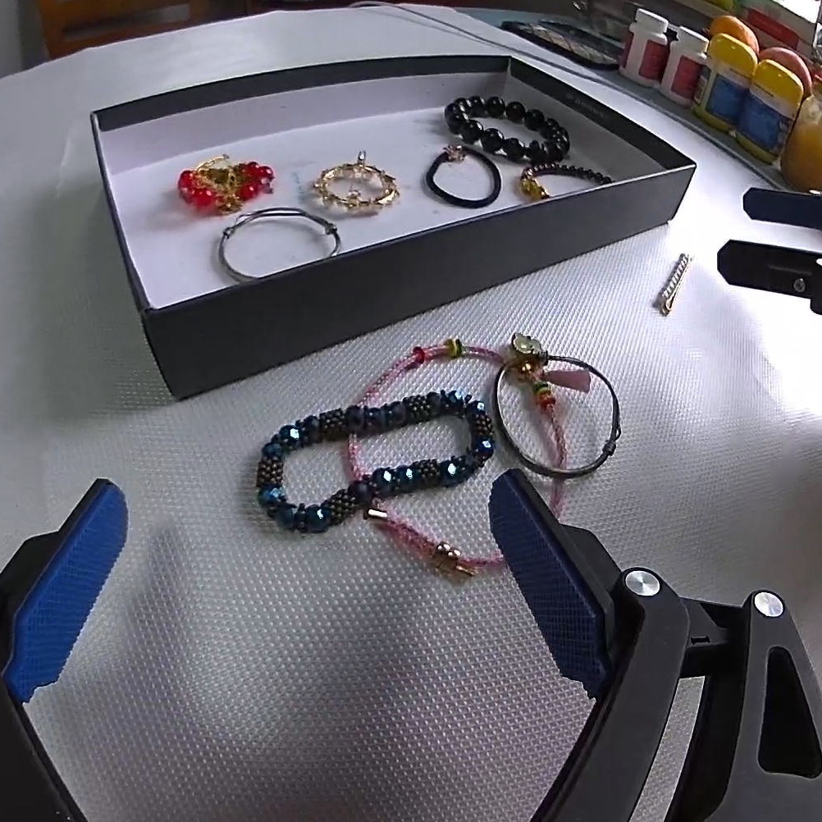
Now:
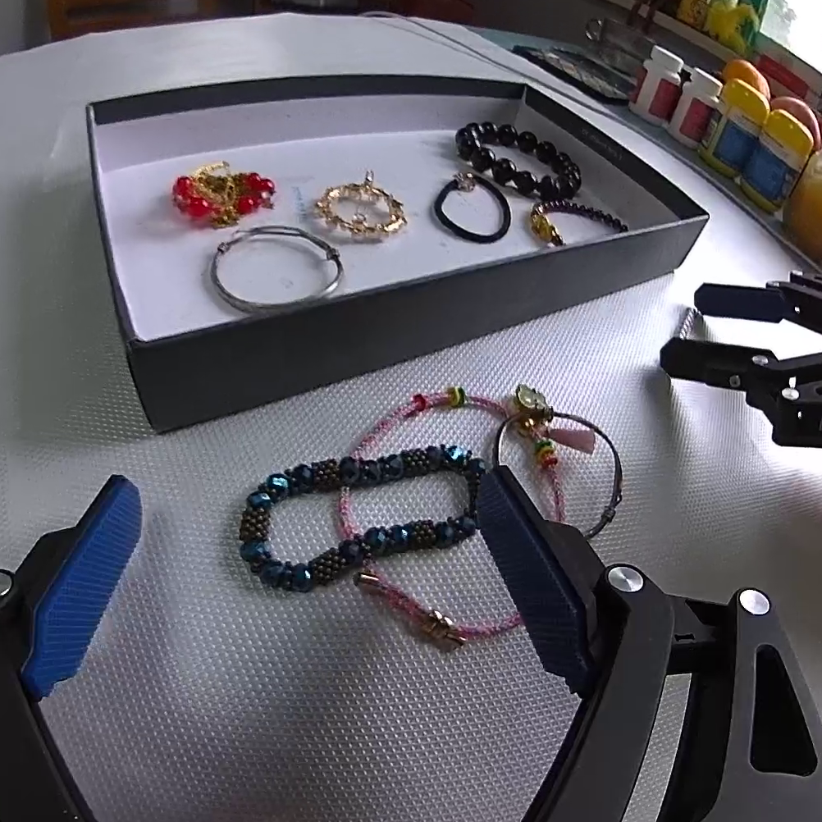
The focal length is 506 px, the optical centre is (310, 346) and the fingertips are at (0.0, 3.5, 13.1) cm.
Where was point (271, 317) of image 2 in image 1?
[273, 279]
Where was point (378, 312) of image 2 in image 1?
[376, 273]
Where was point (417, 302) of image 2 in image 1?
[412, 262]
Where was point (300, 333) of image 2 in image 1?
[304, 298]
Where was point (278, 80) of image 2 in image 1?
[273, 74]
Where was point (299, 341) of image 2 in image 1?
[303, 305]
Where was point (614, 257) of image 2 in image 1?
[602, 210]
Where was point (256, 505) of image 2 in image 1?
[270, 454]
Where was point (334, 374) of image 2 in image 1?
[339, 335]
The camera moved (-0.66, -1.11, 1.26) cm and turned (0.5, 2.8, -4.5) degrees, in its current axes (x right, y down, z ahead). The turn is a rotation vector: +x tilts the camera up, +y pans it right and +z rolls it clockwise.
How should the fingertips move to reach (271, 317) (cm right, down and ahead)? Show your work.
In image 1: (273, 279)
Lens distortion: small
Corrected for the turn = (273, 279) rotated by (-0.5, -2.8, 4.5) degrees = (253, 280)
Disparity in y = 280 − 317 = -37 px
Pixels from centre = 280 − 346 = -66 px
Depth = (focal length × move down − pixels from centre × move ahead) ÷ disparity = (506 × (-1.11) − (-66) × 1.26) ÷ (-37) = (-561.66 − (-83.16)) ÷ (-37) = -478.5 ÷ (-37) = 12.9 cm
Right of the camera = (x − centre x) × depth ÷ focal length = (271 − 310) × 12.9 ÷ 506 = -1.0 cm
Down from the camera = (y − centre y) × depth ÷ focal length = (317 − 346) × 12.9 ÷ 506 = -0.7 cm
Offset = (right, down, depth) − fingertips = (-1.0, -0.7, 12.9) − (0.0, 3.5, 13.1) = (-1.0, -4.2, -0.2) cm
Between the fingers? no
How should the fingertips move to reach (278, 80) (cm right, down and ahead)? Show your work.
In image 1: (273, 74)
Lens distortion: too large to triangulate
Depth ≈ 24.5 cm
Right of the camera ≈ -1.7 cm
Down from the camera ≈ -14.3 cm
Offset = (right, down, depth) − fingertips = (-1.7, -14.3, 24.5) − (0.0, 3.5, 13.1) = (-1.7, -17.8, 11.4) cm
Between the fingers? no
